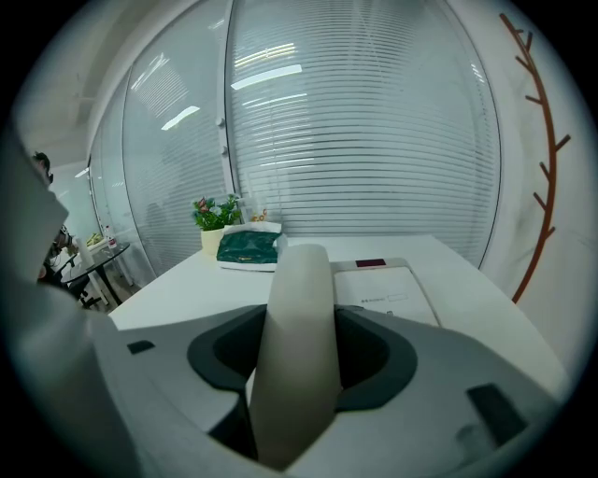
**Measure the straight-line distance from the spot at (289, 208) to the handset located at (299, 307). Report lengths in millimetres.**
414 millimetres

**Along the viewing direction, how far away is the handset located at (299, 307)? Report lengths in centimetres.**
9.0 centimetres

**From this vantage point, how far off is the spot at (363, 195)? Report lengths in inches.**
16.1 inches

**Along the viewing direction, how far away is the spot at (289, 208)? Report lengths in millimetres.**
477 millimetres

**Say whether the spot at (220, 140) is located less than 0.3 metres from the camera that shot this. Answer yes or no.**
no

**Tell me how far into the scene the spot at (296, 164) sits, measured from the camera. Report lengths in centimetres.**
41.8 centimetres

